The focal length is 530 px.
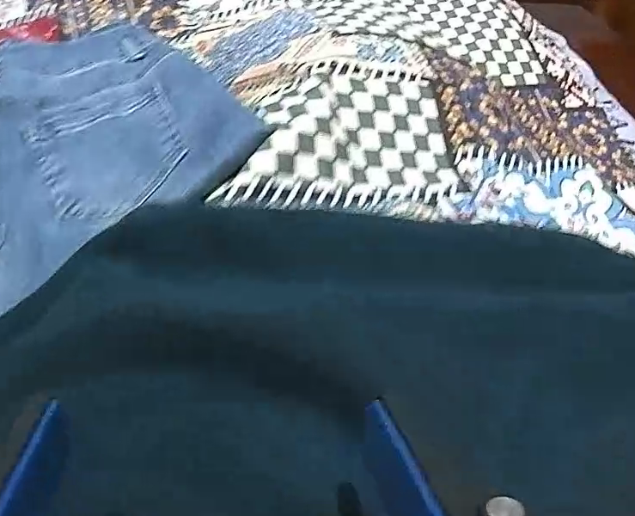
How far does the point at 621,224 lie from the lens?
40.6 cm

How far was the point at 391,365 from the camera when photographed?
0.209 m

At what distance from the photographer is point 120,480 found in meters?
0.178

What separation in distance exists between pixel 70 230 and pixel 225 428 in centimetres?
21.9

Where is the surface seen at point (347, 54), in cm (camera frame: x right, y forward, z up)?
(2.8, 39.7, 15.9)

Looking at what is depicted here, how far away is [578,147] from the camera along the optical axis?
488 mm

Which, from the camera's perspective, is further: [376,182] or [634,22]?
[634,22]

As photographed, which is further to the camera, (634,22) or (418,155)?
(634,22)

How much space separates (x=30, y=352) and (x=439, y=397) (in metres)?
0.187

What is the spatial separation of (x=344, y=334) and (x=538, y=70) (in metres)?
0.468

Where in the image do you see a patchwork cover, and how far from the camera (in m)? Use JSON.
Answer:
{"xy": [387, 76], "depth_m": 0.401}

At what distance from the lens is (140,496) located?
0.568ft

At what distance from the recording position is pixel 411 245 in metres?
0.259

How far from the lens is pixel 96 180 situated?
36.4 cm

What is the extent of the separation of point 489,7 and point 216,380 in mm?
552

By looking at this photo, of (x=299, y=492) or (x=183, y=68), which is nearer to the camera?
(x=299, y=492)

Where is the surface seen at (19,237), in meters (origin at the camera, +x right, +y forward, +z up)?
(-0.209, 0.331, 0.015)

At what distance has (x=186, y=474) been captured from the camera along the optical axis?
0.592 ft
